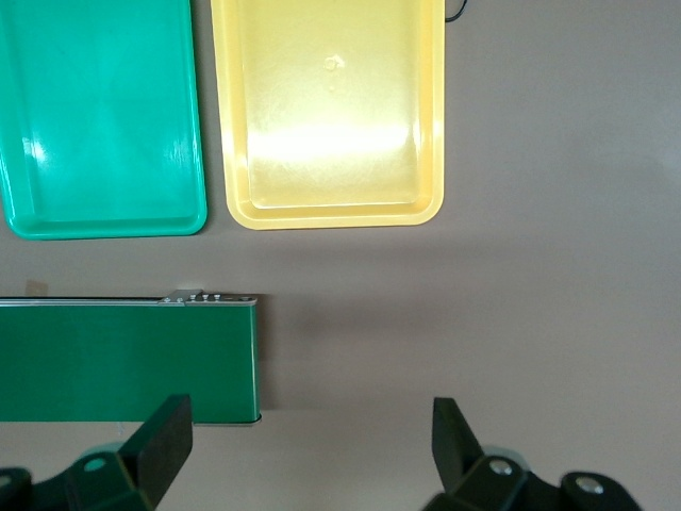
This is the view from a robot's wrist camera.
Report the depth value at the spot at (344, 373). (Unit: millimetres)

565

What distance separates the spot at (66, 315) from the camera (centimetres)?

48.1

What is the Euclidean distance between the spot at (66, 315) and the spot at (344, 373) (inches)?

13.8

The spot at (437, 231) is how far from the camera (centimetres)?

53.1

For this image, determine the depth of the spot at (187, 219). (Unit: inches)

20.5

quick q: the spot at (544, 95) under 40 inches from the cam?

Yes.

